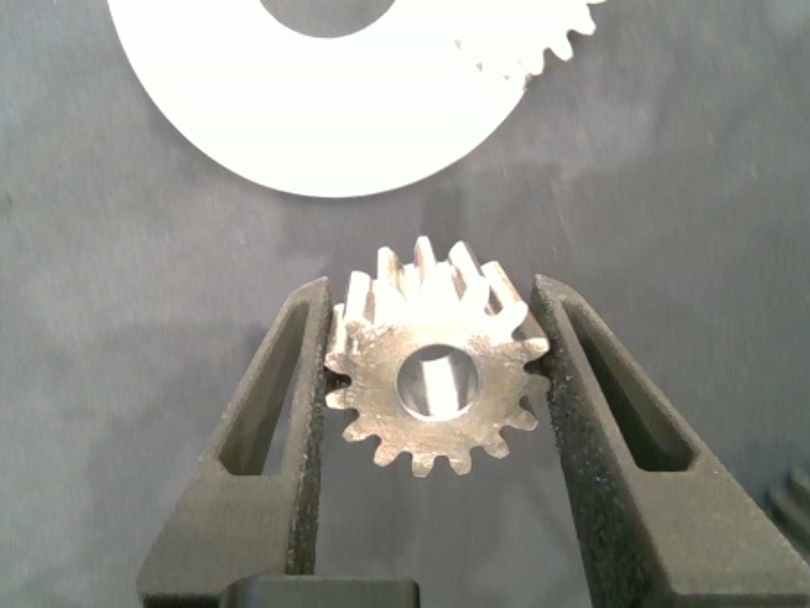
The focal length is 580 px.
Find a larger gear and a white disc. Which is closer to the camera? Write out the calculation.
Larger gear: pixel (436, 341), depth ≈ 10.0 cm
White disc: pixel (334, 117), depth ≈ 18.0 cm
Depths: 10.0 < 18.0
Closer to the camera: larger gear
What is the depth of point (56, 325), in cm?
20.6
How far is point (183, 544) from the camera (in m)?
0.07
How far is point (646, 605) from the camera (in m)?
0.07
